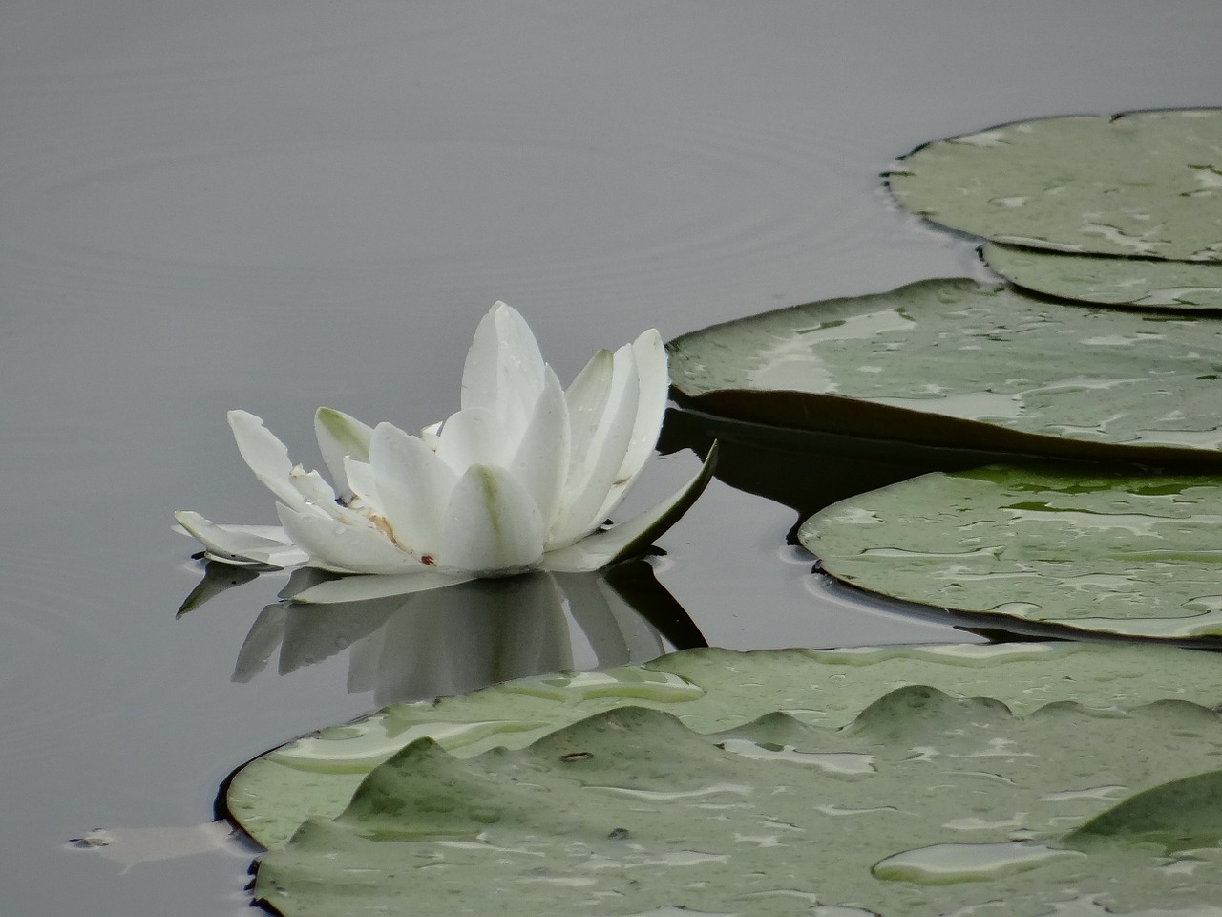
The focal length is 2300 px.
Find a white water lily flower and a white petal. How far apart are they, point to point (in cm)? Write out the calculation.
White water lily flower: pixel (468, 475), depth ≈ 51.2 cm
White petal: pixel (600, 457), depth ≈ 53.4 cm
Offset in the image plane ≈ 2.9 cm
Depth offset = 53.4 - 51.2 = 2.2 cm
Straight-line distance = √(offset in the image plane² + depth offset²) = √(2.9² + 2.2²) = 3.6 cm
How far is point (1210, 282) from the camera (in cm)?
67.8
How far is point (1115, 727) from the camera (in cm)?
44.1
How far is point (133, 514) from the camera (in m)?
0.58
